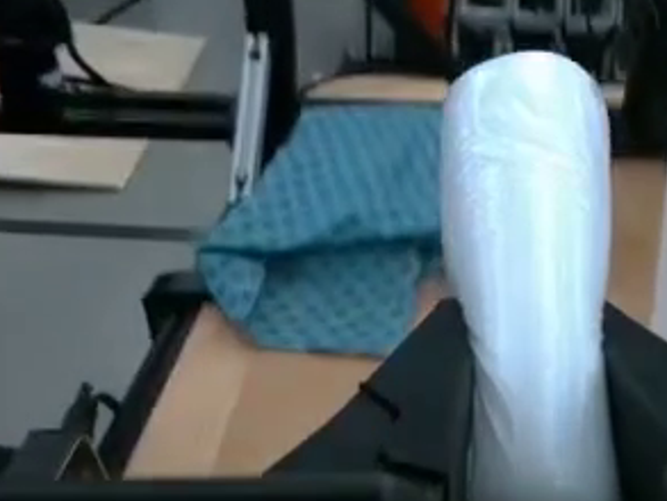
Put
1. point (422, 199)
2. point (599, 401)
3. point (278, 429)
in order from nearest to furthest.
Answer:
point (599, 401)
point (278, 429)
point (422, 199)

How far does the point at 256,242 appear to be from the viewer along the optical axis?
500 mm

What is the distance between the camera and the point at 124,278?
74.12 inches

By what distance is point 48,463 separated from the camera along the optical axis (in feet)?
1.122

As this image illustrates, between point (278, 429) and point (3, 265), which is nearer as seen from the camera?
point (278, 429)

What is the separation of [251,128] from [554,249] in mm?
562

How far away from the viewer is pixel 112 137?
0.725 meters

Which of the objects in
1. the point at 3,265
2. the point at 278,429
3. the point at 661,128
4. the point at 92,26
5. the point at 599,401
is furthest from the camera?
the point at 92,26

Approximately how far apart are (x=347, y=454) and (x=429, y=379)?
16 mm

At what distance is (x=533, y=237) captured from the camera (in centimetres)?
9.1

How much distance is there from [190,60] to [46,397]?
5.621ft

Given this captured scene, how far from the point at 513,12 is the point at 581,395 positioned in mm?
2222

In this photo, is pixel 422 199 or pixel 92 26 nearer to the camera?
pixel 422 199

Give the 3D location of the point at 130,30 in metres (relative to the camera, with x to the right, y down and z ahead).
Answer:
(-0.852, -0.944, 3.253)

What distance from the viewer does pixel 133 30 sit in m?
3.254

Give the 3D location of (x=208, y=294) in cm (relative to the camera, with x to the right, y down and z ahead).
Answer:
(-8.0, 2.9, 50.8)

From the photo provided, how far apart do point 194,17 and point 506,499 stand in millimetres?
3553

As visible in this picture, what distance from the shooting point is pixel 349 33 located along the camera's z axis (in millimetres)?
2722

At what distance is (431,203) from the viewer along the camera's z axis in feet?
1.681

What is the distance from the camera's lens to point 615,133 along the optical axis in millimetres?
654

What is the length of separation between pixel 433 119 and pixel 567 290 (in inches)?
20.39

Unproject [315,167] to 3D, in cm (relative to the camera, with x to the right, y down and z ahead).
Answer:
(-1.1, -6.1, 54.7)

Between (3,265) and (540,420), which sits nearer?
(540,420)
